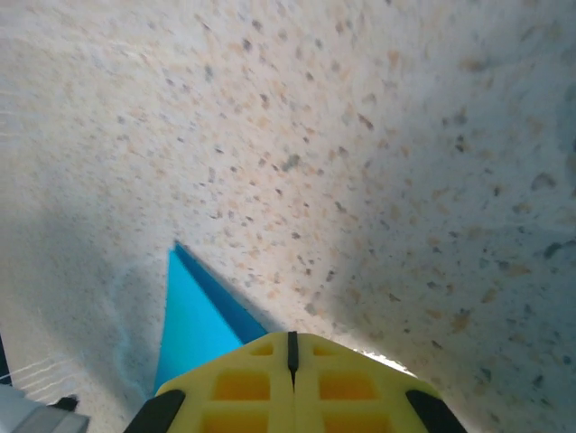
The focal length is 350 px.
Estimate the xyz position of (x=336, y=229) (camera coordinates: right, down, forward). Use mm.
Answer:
(13, 3, 96)

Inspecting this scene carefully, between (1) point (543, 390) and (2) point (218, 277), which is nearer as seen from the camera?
(1) point (543, 390)

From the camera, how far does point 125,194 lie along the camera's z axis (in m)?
0.18

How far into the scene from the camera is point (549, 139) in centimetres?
6.2

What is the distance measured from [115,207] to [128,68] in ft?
0.24

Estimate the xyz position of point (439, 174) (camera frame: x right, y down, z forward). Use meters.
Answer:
(0.032, -0.009, 0.075)

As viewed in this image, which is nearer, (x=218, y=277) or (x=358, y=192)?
(x=358, y=192)

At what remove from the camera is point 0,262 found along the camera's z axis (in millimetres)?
481

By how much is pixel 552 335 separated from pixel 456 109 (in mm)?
48

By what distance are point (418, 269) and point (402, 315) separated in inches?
0.52

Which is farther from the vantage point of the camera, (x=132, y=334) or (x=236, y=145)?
(x=132, y=334)

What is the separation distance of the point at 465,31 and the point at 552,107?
0.02 m

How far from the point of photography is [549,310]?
6.6cm

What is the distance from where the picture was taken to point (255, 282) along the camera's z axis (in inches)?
4.83

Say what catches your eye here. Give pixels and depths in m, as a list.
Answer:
- paper (193,316): 0.144 m

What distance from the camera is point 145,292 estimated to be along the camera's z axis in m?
0.18

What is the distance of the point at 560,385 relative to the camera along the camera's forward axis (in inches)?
2.63

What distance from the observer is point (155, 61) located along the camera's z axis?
140 mm
